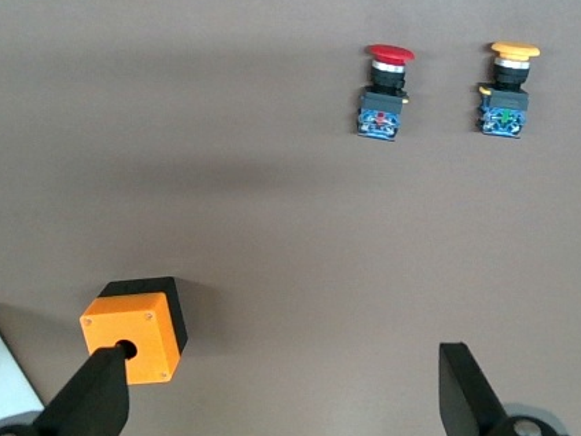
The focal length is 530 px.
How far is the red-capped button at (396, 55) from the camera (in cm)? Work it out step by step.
Physical size ≈ 3.6 cm
Endpoints: (369, 50), (412, 59)
Apparent size = sqrt((412 - 369)^2 + (59 - 50)^2) = 44 px
Depth = focal length * physical size / apparent size = 530 * 3.6 / 44 = 43.4 cm
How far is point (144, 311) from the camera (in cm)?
47.7
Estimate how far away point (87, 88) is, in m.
0.481
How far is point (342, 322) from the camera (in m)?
0.541
